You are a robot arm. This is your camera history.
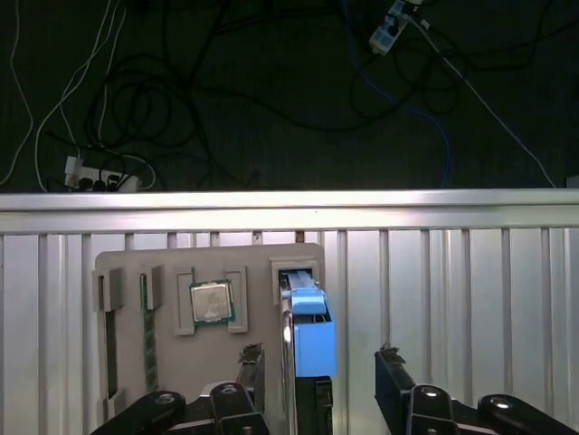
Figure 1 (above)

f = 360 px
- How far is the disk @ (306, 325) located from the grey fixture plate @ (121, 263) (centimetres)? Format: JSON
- {"result_cm": 21.4}
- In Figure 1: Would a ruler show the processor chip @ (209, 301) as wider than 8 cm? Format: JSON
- {"result": false}
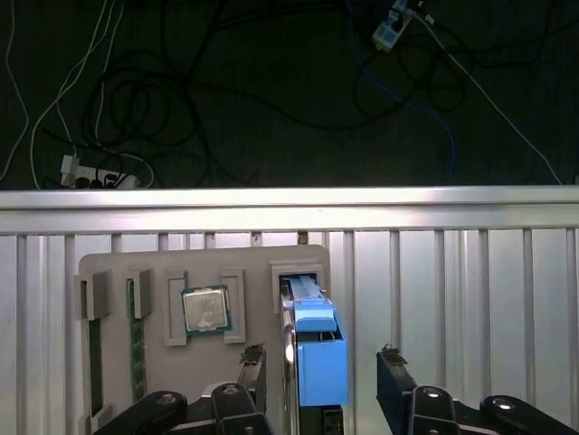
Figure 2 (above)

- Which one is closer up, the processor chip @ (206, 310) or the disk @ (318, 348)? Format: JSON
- {"result": "disk"}
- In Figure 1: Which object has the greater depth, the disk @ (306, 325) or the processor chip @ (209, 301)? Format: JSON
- {"result": "processor chip"}
